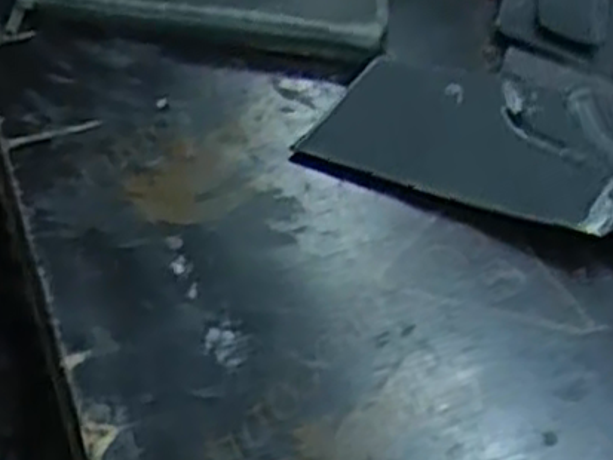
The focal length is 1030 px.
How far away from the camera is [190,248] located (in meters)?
0.462

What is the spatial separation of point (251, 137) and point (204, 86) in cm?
4.2

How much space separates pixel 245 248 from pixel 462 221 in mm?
99

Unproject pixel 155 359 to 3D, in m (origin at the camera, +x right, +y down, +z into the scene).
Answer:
(-0.062, 0.053, 0.422)

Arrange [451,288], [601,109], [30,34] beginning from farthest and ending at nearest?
[30,34] > [601,109] > [451,288]

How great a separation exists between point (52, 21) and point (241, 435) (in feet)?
0.895

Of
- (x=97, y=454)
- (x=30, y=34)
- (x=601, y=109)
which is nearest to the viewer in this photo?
(x=97, y=454)

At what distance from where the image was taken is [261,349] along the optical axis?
429mm

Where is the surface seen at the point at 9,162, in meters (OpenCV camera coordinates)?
(-0.144, -0.032, 0.486)

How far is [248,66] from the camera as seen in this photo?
543 mm

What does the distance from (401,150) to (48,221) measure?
0.171 m

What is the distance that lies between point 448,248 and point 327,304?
0.207ft

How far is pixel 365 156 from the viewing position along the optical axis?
50.1 cm

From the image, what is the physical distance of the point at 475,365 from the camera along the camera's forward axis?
0.428 meters

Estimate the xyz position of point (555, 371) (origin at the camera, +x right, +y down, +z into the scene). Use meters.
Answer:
(0.098, 0.055, 0.428)

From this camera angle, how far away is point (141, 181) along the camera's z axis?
0.492 meters

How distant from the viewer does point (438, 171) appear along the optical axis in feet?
1.611

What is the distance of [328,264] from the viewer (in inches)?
18.09

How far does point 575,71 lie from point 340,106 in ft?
0.396

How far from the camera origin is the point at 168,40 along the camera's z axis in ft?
1.805

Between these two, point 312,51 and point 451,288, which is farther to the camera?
point 312,51

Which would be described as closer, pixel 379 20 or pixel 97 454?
pixel 97 454

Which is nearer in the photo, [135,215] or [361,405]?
[361,405]
